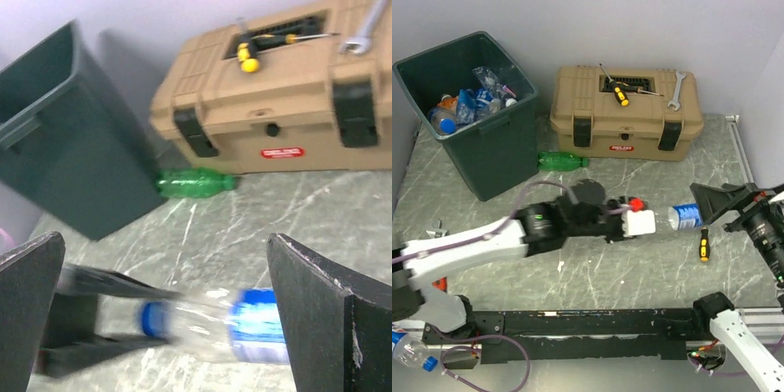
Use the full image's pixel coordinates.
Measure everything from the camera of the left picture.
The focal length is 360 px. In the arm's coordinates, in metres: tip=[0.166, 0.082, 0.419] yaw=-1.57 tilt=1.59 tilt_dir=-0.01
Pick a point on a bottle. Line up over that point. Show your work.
Bottle: pixel (222, 322)
Where the gripper would land: (266, 337)
Error right in the image ≈ -0.031 m
Error up in the image ≈ 0.016 m
Image right, in the arm's axes = (cos(yaw), sin(yaw)) = (cos(-1.57), sin(-1.57)) = (0.001, -1.000)
Image up, in the arm's axes = (-sin(yaw), cos(yaw)) = (1.000, 0.001)
Move = error right × image right + error up × image up = -0.031 × (0.001, -1.000) + 0.016 × (1.000, 0.001) = (0.016, 0.031) m
Goal = tip + move = (0.166, 0.082) + (0.016, 0.031) = (0.182, 0.113) m
Length of the move = √(0.016² + 0.031²) = 0.035 m
Already lined up (within 0.02 m)? 0.035 ≥ 0.02, so no
